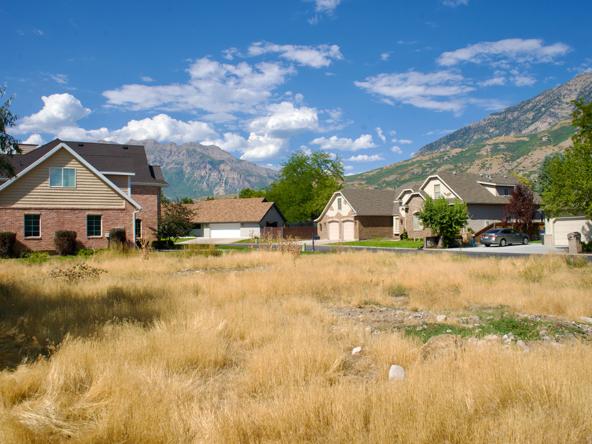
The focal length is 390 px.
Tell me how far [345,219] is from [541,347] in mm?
43312

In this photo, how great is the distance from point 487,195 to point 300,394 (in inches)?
1765

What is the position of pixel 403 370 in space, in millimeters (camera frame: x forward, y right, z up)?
(4991, 1390, -1919)

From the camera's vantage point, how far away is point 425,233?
139 feet

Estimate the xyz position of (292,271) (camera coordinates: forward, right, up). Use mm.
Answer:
(14369, -142, -1837)

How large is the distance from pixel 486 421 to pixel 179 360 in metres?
3.90

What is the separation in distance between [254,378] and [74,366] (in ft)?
7.59

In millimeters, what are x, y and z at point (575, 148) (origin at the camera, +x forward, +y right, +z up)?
(29175, 21252, 5582)

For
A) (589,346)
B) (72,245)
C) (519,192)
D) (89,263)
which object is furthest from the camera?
(519,192)

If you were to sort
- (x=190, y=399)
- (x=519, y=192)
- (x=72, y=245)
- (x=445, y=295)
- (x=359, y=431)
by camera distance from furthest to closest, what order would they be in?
(x=519, y=192)
(x=72, y=245)
(x=445, y=295)
(x=190, y=399)
(x=359, y=431)

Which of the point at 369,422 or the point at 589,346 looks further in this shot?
the point at 589,346

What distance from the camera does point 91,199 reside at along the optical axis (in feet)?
86.6

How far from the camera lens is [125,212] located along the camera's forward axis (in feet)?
89.5

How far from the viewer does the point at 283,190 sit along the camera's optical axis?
225 ft

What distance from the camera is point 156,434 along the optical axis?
362 cm

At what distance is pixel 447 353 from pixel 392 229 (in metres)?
45.4

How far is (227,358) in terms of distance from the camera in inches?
230

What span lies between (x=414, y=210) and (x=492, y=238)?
11164mm

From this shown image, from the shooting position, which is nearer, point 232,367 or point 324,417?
point 324,417

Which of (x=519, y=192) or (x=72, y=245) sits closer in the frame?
(x=72, y=245)

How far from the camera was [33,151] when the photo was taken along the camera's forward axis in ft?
103

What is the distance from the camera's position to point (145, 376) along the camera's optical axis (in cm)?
478

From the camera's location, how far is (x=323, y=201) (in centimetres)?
6490
